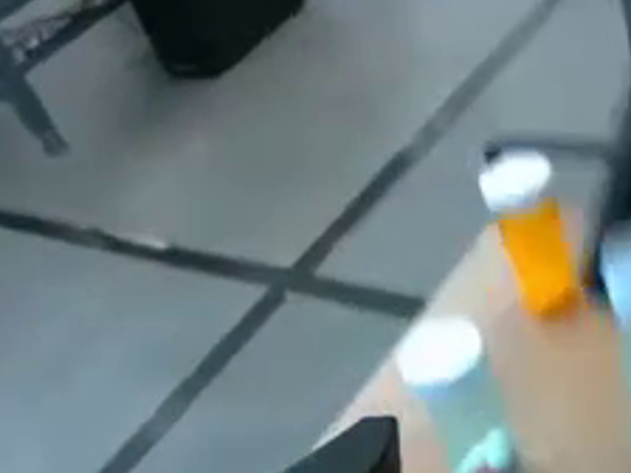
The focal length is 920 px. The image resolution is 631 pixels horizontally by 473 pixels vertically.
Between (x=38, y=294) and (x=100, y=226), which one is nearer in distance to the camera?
(x=38, y=294)

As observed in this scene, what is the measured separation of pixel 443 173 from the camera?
94.26 inches

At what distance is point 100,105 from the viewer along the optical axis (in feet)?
11.919

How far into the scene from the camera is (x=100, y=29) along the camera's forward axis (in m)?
4.295

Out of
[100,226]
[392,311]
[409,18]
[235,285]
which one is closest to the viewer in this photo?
[392,311]

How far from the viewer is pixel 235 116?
3136mm

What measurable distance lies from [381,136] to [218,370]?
0.925 meters

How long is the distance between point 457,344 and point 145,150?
297.8 cm

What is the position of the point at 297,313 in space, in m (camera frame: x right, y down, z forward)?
(-0.034, 0.179, 2.137)

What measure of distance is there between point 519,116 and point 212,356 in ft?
3.449

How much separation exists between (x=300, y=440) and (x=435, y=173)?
90.6 centimetres

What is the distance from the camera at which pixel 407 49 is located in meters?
3.098

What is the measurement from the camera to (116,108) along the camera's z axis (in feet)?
11.635

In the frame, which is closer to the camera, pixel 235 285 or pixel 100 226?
pixel 235 285

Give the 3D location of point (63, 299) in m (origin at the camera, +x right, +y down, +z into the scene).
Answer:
(-0.647, 0.173, 2.579)

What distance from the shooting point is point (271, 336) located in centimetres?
210.4

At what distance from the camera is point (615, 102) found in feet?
7.778

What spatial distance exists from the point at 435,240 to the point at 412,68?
3.202 ft

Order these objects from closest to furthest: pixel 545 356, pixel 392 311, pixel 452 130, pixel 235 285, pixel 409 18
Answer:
pixel 545 356
pixel 392 311
pixel 235 285
pixel 452 130
pixel 409 18

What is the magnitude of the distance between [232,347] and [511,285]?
180.2 centimetres

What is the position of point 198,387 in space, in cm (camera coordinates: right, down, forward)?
(-24.5, 33.1, 206.1)

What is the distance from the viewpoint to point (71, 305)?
8.356 ft
